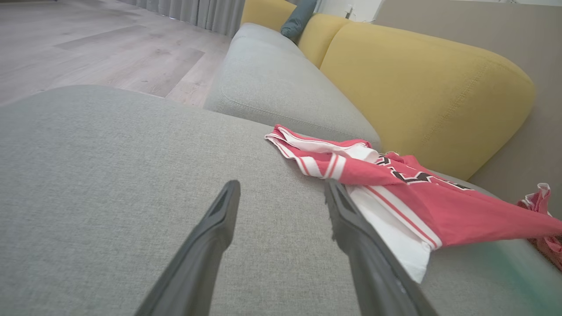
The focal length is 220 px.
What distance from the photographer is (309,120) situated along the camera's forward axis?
601mm

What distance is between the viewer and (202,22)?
121.04 inches

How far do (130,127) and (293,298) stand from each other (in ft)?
0.89

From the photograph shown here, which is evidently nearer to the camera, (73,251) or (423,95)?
(73,251)

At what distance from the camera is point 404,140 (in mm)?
676

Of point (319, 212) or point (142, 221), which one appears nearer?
point (142, 221)

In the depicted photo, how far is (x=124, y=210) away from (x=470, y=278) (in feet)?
1.23

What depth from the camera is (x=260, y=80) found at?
654mm

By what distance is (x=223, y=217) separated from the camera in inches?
3.18

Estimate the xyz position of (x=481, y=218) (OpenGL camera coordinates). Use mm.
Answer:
(243, -62, -251)

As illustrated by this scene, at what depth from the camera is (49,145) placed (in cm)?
20.6

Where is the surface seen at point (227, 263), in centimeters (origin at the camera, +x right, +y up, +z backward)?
(-4.3, -7.7, -17.0)

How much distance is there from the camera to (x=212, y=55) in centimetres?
209.7

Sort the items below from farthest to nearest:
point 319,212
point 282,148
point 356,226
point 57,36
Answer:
1. point 57,36
2. point 282,148
3. point 319,212
4. point 356,226

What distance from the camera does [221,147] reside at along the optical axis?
0.29 metres

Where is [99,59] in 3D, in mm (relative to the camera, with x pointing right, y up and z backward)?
(-1066, 630, -1204)

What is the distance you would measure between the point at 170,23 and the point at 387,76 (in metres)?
2.92

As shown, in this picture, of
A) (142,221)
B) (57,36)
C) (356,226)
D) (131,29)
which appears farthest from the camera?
(131,29)

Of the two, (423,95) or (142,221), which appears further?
(423,95)

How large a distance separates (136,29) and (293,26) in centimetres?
149.2

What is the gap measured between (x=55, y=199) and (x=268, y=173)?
199 millimetres

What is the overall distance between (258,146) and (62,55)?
60.56 inches

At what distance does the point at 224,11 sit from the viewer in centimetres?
303.7
